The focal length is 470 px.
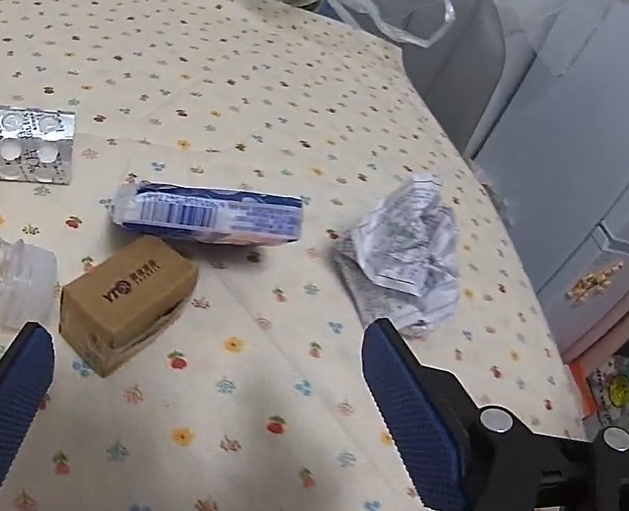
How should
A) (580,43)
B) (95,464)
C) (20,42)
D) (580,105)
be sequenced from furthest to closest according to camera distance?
(580,105) → (580,43) → (20,42) → (95,464)

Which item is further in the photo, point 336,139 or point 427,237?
point 336,139

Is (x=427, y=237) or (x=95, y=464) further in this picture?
(x=427, y=237)

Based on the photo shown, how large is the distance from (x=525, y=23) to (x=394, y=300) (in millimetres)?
1182

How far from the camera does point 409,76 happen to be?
1004 mm

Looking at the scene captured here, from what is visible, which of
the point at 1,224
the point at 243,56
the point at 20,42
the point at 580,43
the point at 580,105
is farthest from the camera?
the point at 580,105

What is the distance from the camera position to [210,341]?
0.615ft

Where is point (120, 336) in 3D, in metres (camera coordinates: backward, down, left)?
(-0.141, 0.027, 0.061)

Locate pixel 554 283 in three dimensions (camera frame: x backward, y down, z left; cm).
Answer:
(-111.3, 8.7, -63.3)

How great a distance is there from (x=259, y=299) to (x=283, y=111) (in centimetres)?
18.1

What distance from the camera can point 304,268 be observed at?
0.786 ft

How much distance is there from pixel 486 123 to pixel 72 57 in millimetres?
1287

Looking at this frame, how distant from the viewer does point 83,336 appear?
0.475 feet

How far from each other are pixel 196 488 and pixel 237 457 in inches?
0.79

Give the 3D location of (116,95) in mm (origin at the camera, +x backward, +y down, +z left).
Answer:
(-269, -103, 125)

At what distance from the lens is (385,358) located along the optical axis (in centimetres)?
10.8

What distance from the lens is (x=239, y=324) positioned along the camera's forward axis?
200 mm

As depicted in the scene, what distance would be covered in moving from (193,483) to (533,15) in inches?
51.91

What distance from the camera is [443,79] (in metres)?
1.011

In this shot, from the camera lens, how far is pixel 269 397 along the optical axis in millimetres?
183

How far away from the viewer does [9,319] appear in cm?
14.9

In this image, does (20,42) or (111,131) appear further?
(20,42)

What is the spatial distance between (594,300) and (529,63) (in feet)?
2.260
